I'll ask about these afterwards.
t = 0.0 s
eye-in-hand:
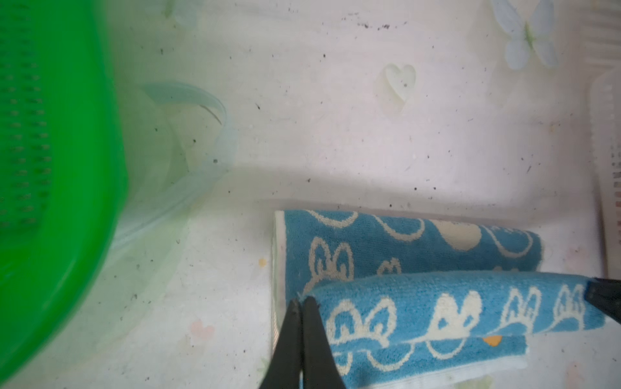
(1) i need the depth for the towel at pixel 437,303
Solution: I'd say 128 mm.
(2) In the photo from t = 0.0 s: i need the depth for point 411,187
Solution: Roughly 203 mm.
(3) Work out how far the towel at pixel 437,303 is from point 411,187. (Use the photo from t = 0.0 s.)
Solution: Roughly 100 mm in a straight line.
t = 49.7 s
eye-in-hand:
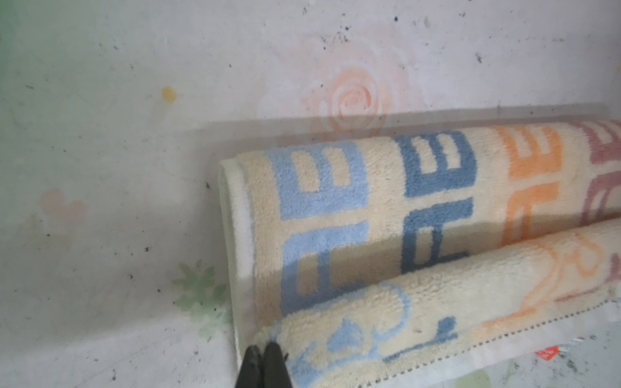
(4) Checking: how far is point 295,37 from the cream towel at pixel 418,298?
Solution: That's roughly 118 mm.
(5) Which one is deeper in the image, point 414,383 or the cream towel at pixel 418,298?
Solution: Point 414,383 lies farther out.
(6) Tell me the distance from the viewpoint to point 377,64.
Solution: I'd say 155 mm.
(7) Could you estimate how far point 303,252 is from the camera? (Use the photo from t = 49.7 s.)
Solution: That's 116 mm.
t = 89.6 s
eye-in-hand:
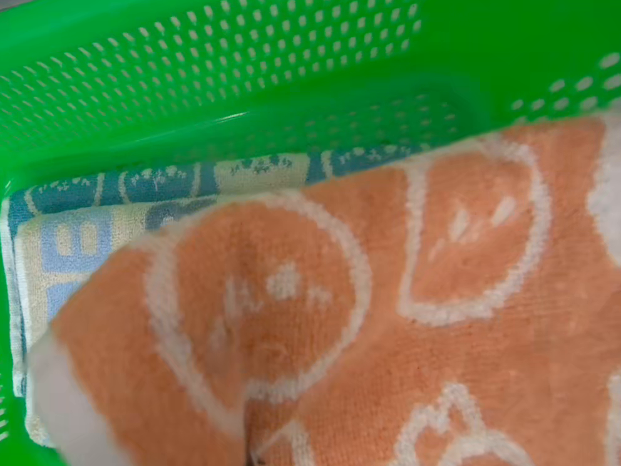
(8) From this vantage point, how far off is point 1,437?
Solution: It's 233 mm away.
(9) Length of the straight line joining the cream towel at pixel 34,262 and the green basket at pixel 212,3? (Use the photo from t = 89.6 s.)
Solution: ~156 mm
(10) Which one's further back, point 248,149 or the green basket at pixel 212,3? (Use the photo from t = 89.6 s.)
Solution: I think point 248,149.
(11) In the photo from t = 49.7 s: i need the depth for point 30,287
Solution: Looks like 94 mm.
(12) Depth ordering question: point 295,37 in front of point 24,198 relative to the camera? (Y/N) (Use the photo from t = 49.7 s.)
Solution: N
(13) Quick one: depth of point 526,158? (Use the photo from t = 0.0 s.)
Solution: The camera is 243 mm from point 526,158.
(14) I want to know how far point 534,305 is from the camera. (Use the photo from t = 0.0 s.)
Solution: About 151 mm.
